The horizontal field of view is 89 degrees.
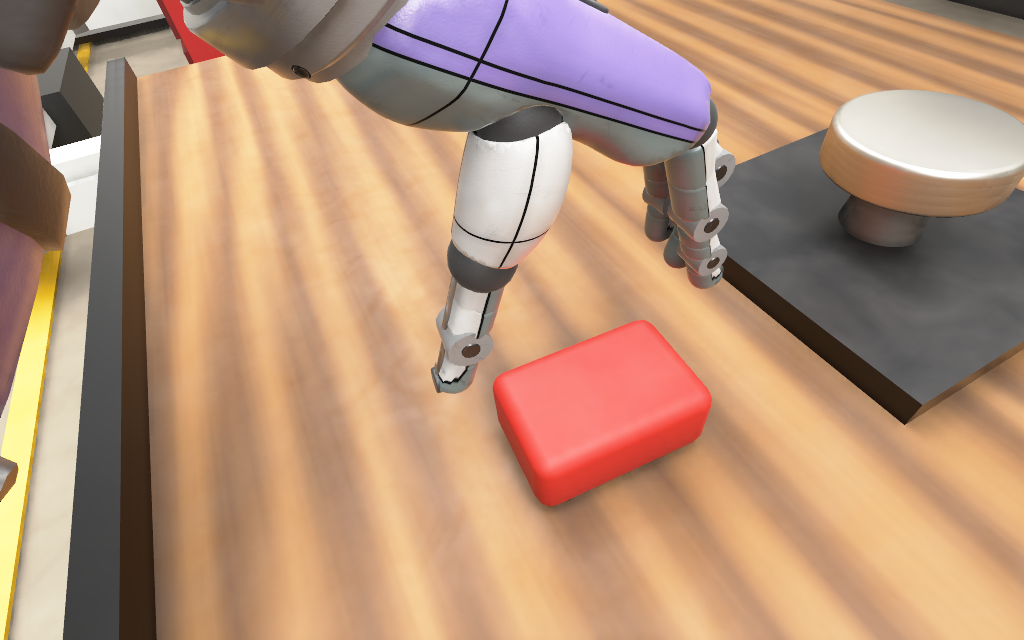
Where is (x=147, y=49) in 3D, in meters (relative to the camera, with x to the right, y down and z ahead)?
(-2.297, -1.704, 3.300)

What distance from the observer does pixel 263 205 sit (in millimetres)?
438

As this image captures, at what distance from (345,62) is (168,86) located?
0.682 meters

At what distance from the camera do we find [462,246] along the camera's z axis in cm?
15.3

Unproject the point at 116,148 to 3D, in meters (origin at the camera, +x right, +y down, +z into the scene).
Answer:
(-0.359, -0.156, 0.475)

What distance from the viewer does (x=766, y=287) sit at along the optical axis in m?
0.305

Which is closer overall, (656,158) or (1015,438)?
(656,158)

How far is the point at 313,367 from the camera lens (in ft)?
1.030

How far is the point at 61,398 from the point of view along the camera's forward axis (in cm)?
142.3

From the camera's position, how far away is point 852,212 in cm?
32.5

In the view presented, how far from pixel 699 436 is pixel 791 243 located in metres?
0.148

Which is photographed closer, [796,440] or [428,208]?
[796,440]

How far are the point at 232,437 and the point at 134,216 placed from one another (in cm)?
25.3

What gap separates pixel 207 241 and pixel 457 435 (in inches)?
10.92

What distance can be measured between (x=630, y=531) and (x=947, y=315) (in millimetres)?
209

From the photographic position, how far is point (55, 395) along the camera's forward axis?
4.698 ft

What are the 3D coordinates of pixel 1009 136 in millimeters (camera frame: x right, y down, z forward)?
(260, -96, 273)

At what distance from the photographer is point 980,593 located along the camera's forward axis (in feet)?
0.680

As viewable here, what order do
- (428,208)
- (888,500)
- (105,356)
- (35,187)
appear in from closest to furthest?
(35,187), (888,500), (105,356), (428,208)

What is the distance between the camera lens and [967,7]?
8.882 feet

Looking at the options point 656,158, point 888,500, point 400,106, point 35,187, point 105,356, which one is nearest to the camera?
point 35,187

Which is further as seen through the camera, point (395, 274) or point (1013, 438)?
point (395, 274)

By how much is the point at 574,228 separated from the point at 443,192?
0.118 metres
